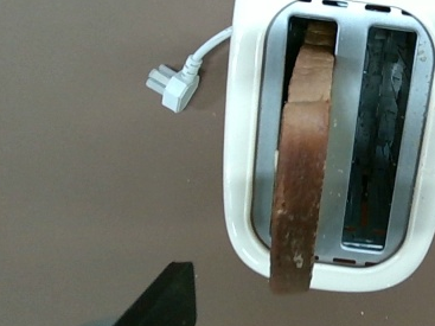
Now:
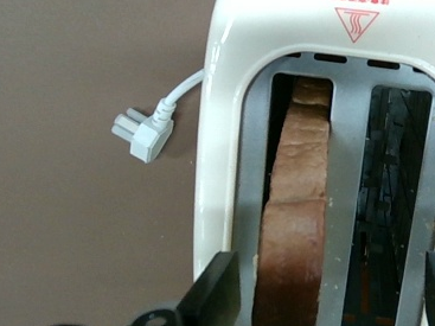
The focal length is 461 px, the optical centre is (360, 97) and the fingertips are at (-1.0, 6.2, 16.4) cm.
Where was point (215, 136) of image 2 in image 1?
[242, 66]
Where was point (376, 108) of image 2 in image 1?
[372, 51]
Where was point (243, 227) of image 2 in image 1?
[264, 142]
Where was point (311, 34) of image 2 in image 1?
out of view
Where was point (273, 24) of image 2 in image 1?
out of view
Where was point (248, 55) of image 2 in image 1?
[269, 0]
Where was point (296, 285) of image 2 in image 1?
[309, 155]
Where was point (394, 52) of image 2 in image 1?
out of view
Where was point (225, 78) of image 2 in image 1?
[251, 19]
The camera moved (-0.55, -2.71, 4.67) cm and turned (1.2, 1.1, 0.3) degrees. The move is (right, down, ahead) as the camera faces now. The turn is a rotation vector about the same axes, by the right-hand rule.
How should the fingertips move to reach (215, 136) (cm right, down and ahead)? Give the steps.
Same point in image 1: (242, 66)
Lens distortion: small
With the camera's turn undone = (242, 66) rotated by (-1.2, -1.1, -0.3) degrees = (233, 76)
Parallax in y = 76 - 136 = -60 px
Pixels from centre = 76 - 97 = -21 px
Depth = (focal length · move down - pixels from centre · move ahead) / parallax = (461 · (-2.71) - (-21) · 4.67) / (-60) = (-1249.31 - (-98.07)) / (-60) = -1151.24 / (-60) = 19.2 cm
Right of the camera = (x - centre x) · depth / focal length = (215 - 360) · 19.2 / 461 = -6.0 cm
Down from the camera = (y - centre y) · depth / focal length = (136 - 97) · 19.2 / 461 = 1.6 cm
From the fingertips = (right, down, depth) - fingertips = (-6.0, 1.6, 19.2) - (-1.0, 6.2, 16.4) = (-5.0, -4.6, 2.8) cm
If I closed now, would that point be between the fingertips? no
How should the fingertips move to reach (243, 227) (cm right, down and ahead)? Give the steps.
Same point in image 1: (264, 142)
Lens distortion: small
With the camera's turn undone = (264, 142) rotated by (-1.2, -1.1, -0.3) degrees = (255, 153)
Parallax in y = 153 - 227 = -74 px
Pixels from centre = 153 - 97 = 56 px
Depth = (focal length · move down - pixels from centre · move ahead) / parallax = (461 · (-2.71) - 56 · 4.67) / (-74) = (-1249.31 - 261.52) / (-74) = -1510.83 / (-74) = 20.4 cm
Right of the camera = (x - centre x) · depth / focal length = (243 - 360) · 20.4 / 461 = -5.2 cm
Down from the camera = (y - centre y) · depth / focal length = (227 - 97) · 20.4 / 461 = 5.8 cm
From the fingertips = (right, down, depth) - fingertips = (-5.2, 5.8, 20.4) - (-1.0, 6.2, 16.4) = (-4.2, -0.4, 4.0) cm
If I closed now, would that point be between the fingertips? no
